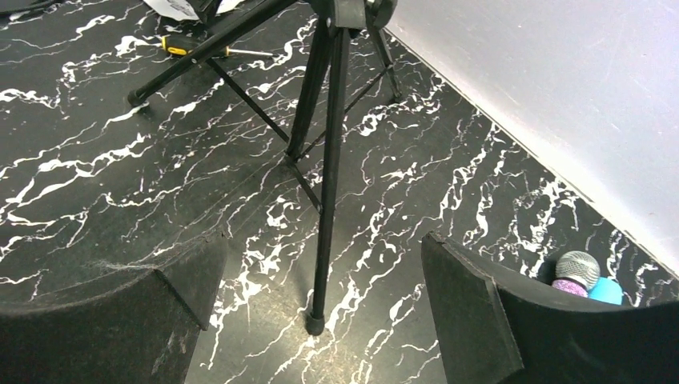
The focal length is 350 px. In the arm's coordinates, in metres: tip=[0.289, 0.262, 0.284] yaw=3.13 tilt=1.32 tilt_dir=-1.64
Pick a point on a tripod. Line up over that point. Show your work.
Tripod: at (328, 160)
Where the gripper would land: (277, 312)
Error right in the image ≈ 0.022 m
Error up in the image ≈ 0.096 m
Image right, in the arm's axes = (cos(yaw), sin(yaw)) = (cos(3.13), sin(3.13)) = (-1.000, 0.012)
Image up, in the arm's axes = (-sin(yaw), cos(yaw)) = (-0.012, -1.000)
Move = error right * image right + error up * image up = 0.022 * (-1.000, 0.012) + 0.096 * (-0.012, -1.000) = (-0.023, -0.096) m
Goal = tip + move = (0.289, 0.262) + (-0.023, -0.096) = (0.266, 0.166) m
Length of the move = sqrt((-0.023)^2 + (-0.096)^2) = 0.099 m
Lined up already (within 0.02 m)? 0.099 >= 0.02, so no
